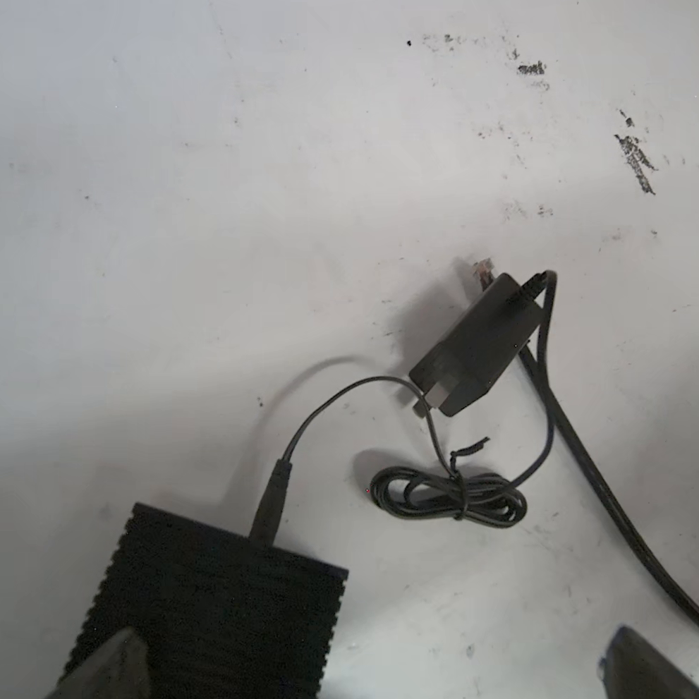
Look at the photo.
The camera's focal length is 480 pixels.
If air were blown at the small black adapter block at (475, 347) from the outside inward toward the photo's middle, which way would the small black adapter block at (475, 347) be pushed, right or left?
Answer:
left
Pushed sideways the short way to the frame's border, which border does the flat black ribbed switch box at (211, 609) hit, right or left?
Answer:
left
